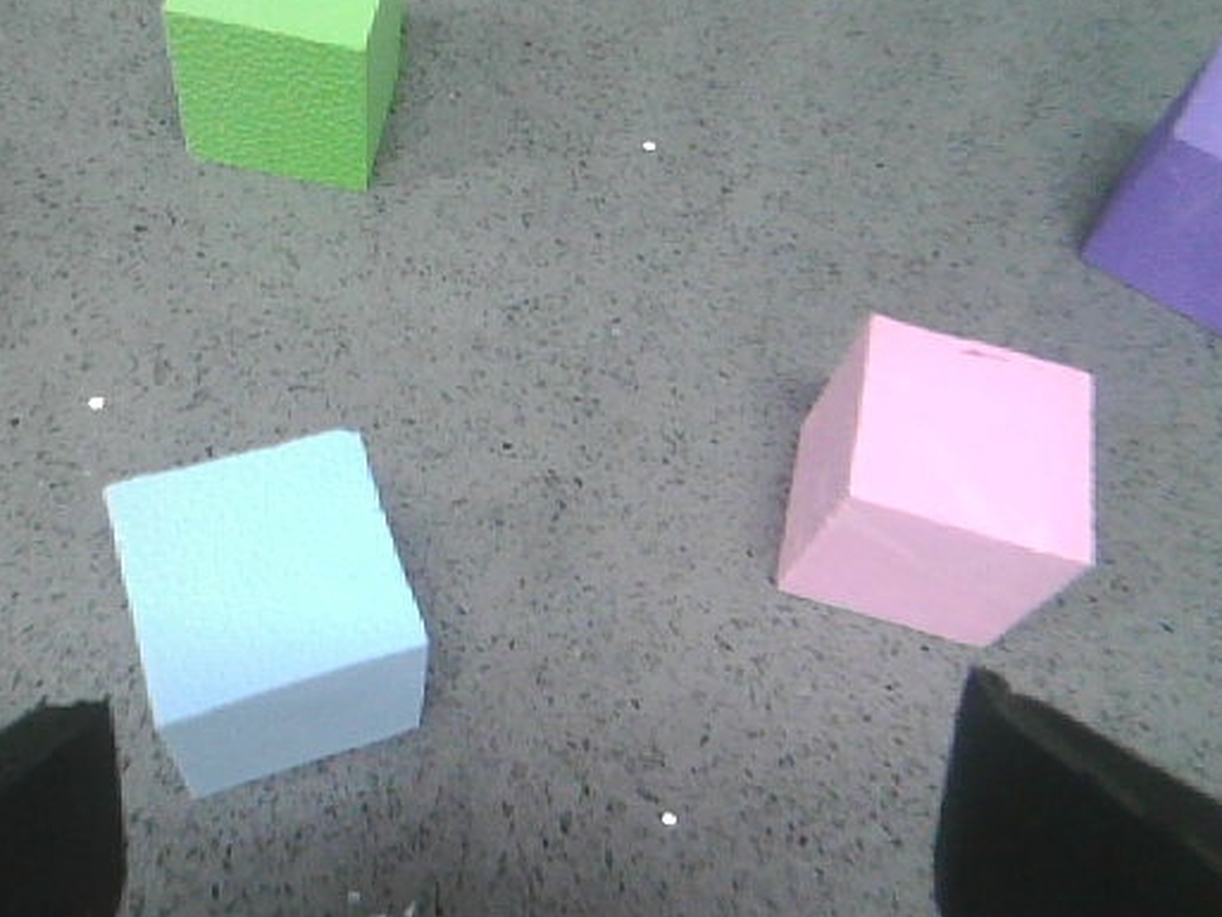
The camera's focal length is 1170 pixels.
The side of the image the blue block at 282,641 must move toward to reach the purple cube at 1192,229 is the right.
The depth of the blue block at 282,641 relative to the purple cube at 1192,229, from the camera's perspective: closer.
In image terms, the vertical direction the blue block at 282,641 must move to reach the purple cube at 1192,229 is up.
